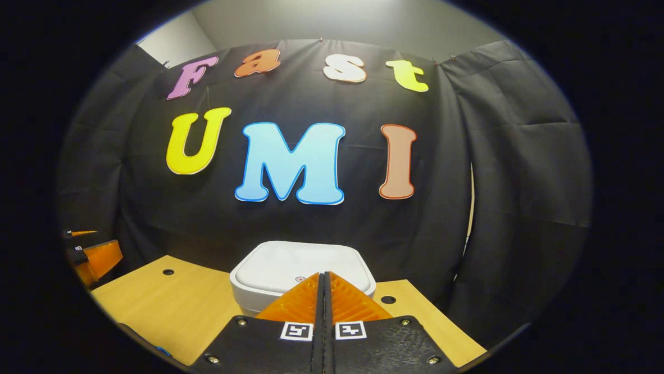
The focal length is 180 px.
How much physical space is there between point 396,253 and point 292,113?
753 millimetres

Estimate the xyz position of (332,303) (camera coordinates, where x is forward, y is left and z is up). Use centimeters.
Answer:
(8.8, -0.1, -8.0)

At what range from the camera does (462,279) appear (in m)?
0.531

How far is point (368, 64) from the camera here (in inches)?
26.13

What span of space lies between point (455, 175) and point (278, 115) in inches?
29.58

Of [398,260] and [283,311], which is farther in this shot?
[398,260]

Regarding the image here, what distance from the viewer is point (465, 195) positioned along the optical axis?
23.67 inches

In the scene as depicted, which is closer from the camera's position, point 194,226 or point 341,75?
point 194,226

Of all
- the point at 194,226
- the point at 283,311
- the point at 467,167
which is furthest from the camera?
the point at 467,167

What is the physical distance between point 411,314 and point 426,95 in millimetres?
1040

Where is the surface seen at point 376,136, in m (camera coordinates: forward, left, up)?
(0.618, -0.162, 0.211)

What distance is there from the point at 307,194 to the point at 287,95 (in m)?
0.450

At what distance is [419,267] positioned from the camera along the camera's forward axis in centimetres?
66.1

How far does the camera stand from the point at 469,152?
597 millimetres

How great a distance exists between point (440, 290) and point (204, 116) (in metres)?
1.397

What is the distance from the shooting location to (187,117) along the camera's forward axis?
53.4 cm

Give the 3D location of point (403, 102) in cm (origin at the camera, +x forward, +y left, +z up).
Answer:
(65.1, -30.8, 41.6)

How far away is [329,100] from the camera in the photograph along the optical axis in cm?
61.5

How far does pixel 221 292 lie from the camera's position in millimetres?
433

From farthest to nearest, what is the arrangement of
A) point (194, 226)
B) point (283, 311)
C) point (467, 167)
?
point (467, 167) → point (194, 226) → point (283, 311)

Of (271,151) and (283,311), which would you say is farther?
(271,151)

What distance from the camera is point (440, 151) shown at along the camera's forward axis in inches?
25.88

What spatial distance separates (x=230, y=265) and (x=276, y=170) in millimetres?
478
